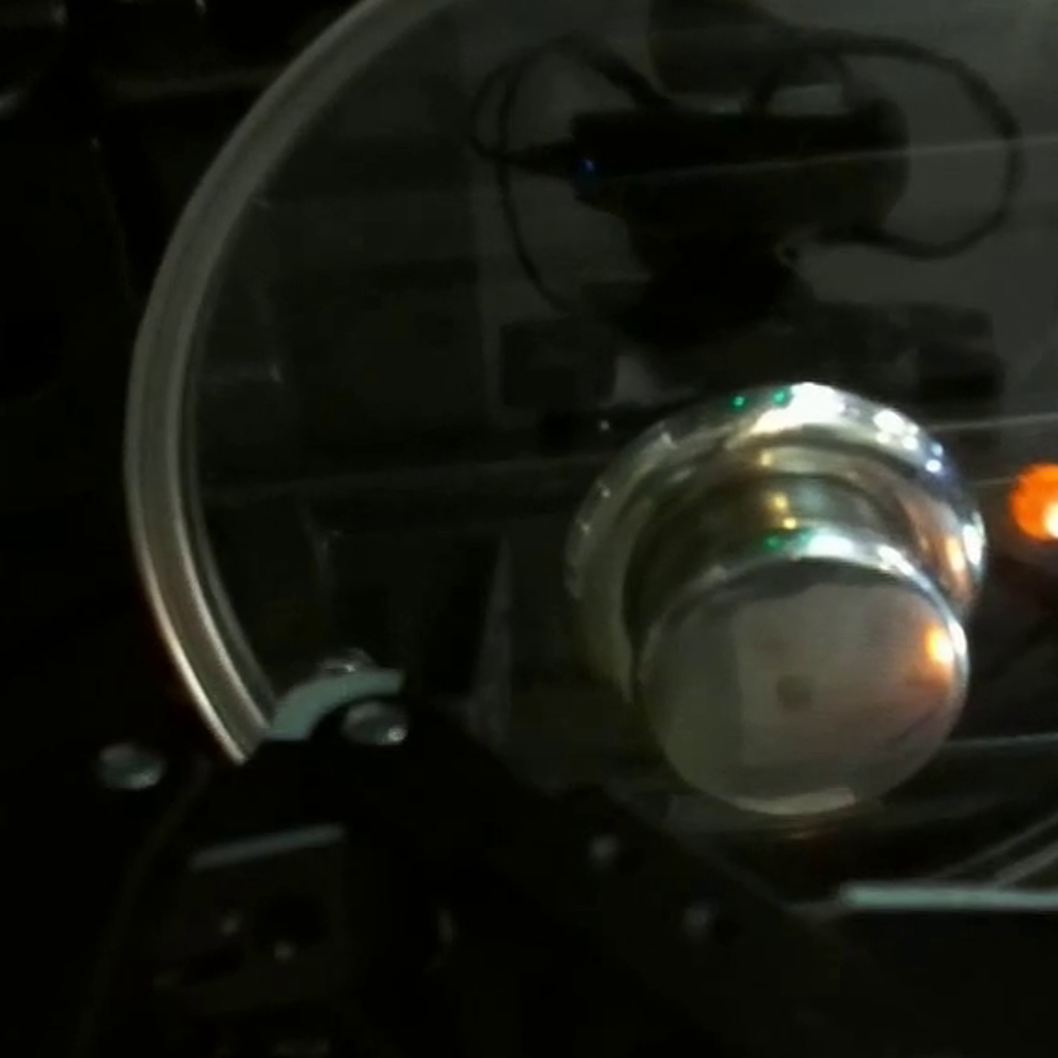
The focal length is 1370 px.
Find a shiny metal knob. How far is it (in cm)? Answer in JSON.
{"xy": [779, 522], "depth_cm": 17.4}
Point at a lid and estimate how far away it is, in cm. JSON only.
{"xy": [796, 125], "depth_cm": 20.4}
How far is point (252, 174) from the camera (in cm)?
18.8
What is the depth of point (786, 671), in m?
0.176
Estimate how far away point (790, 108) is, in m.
0.202
